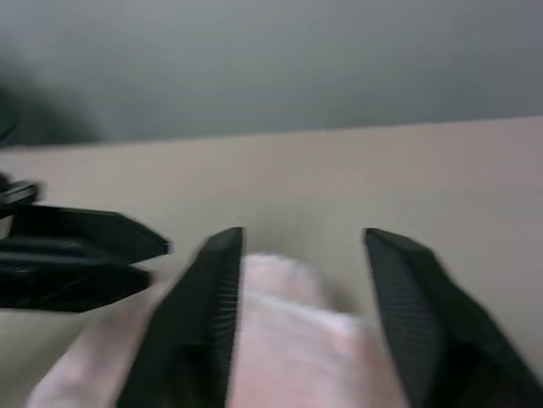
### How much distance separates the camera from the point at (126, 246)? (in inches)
7.0 in.

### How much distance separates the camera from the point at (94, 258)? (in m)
0.125 m.

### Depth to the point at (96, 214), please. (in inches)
6.9 in.

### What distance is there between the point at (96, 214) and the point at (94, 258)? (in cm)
5.9 cm.

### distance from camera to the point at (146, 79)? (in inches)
32.6 in.

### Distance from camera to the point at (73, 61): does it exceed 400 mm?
Yep.

